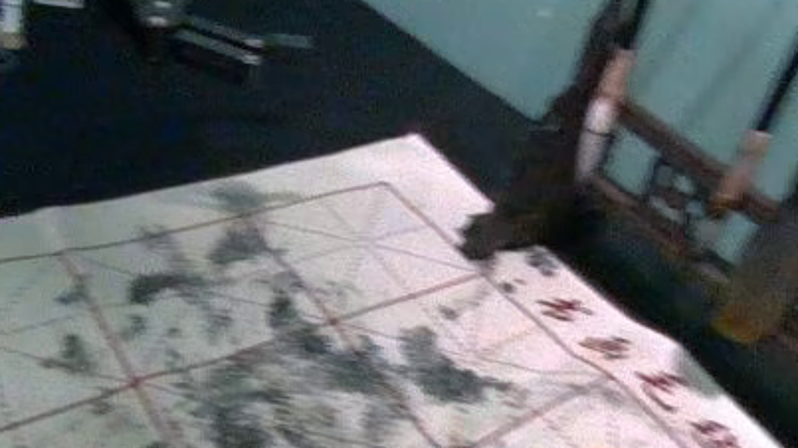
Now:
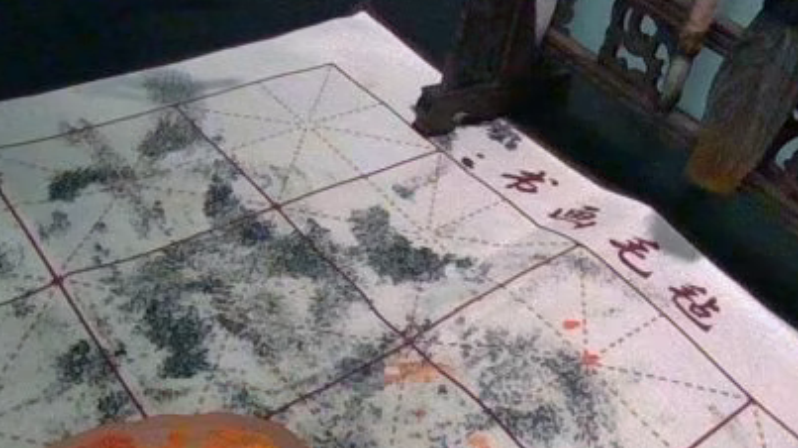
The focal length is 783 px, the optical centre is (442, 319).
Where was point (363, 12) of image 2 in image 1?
[414, 135]
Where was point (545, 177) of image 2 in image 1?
[579, 306]
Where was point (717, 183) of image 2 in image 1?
[741, 335]
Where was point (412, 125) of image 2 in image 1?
[458, 248]
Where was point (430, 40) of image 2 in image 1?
[477, 167]
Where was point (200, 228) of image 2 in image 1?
[264, 339]
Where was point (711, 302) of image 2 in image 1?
[731, 439]
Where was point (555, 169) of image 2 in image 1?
[588, 299]
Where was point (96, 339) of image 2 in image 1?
[168, 442]
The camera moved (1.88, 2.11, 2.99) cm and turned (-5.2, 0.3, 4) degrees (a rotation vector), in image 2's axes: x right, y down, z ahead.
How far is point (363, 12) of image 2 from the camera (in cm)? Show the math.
Same point in image 1: (414, 135)
Lens distortion: small
Corrected for the turn = (414, 135) rotated by (5.2, -0.3, -4) degrees = (393, 61)
Shift in y = 61 − 12 = 49 px
Pixels from centre = 61 − 319 = -258 px
Depth = (focal length × move down − pixels from centre × move ahead) ÷ shift = (783 × 2.11 − (-258) × 2.99) ÷ 49 = (1652.13 − (-771.42)) ÷ 49 = 2423.55 ÷ 49 = 49.5 cm
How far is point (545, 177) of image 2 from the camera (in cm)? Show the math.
Same point in image 1: (579, 306)
Lens distortion: small
Corrected for the turn = (579, 306) rotated by (5.2, -0.3, -4) degrees = (572, 225)
Shift in y = 225 − 177 = 48 px
Pixels from centre = 225 − 319 = -94 px
Depth = (focal length × move down − pixels from centre × move ahead) ÷ shift = (783 × 2.11 − (-94) × 2.99) ÷ 48 = (1652.13 − (-281.06)) ÷ 48 = 1933.19 ÷ 48 = 40.3 cm
